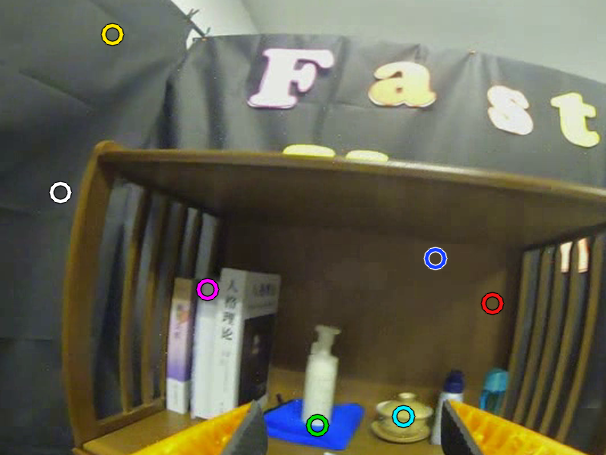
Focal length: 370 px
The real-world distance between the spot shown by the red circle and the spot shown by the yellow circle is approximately 138.6 centimetres.
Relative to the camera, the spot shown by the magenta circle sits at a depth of 49.2 centimetres.
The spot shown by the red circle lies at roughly 55.5 centimetres from the camera.
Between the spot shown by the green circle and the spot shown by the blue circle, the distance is 36.1 centimetres.
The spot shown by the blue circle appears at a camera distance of 59.2 centimetres.
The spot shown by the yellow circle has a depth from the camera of 97.0 centimetres.
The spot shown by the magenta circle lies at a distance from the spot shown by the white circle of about 68.5 centimetres.
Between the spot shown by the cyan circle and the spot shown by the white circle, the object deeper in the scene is the spot shown by the white circle.
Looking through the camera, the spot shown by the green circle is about 46.6 centimetres away.
